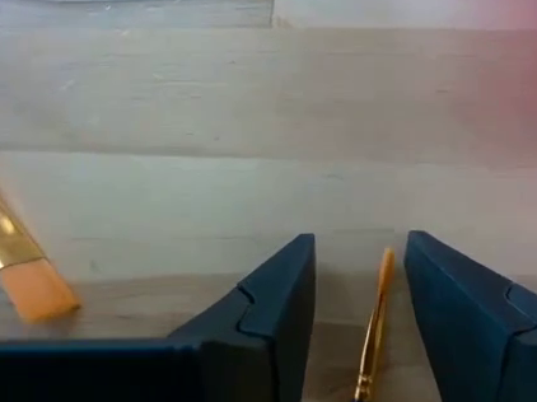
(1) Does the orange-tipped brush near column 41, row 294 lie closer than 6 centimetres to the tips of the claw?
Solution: no
